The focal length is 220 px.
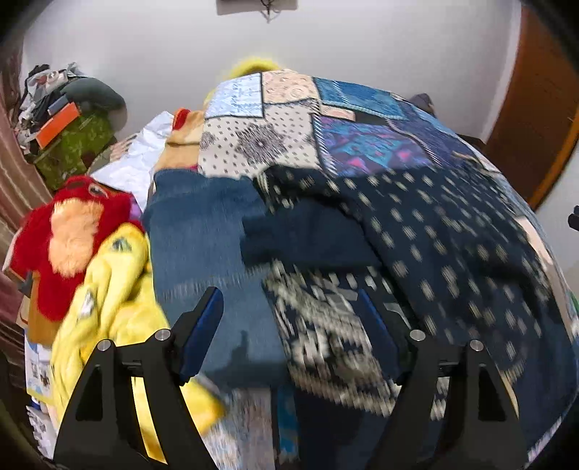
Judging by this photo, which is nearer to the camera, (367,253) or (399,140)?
(367,253)

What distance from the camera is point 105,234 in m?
0.285

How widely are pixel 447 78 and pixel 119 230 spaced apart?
1.988m

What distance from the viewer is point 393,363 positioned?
65mm

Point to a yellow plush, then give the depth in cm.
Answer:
(109, 289), 22.3 cm

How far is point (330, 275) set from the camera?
0.215 m

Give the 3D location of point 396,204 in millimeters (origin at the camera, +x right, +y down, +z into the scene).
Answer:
(125, -33, 239)

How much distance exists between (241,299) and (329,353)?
107 mm

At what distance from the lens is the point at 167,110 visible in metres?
1.089

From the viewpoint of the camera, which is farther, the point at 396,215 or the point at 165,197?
the point at 165,197

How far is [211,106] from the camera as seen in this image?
1.366 ft

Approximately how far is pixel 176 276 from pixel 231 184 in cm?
14.9

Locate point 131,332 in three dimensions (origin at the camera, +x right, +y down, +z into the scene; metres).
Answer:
(-0.189, 0.120, 0.196)

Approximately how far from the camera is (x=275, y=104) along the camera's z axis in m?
0.442

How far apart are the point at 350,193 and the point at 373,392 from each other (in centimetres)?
21.5

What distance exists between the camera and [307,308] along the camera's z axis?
205mm

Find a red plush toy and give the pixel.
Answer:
(72,231)

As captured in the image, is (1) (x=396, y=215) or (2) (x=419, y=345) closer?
(2) (x=419, y=345)

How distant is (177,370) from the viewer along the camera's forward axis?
57 millimetres
